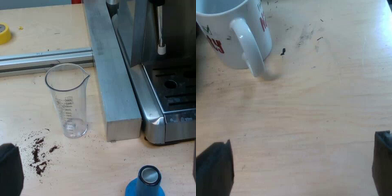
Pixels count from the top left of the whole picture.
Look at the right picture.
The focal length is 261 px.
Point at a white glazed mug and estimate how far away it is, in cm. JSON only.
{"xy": [228, 24], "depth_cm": 29.5}
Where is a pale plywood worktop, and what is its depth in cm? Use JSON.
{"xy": [326, 97], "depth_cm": 32.1}
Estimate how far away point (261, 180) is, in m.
0.277
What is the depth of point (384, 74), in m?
0.327
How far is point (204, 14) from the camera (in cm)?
28.6
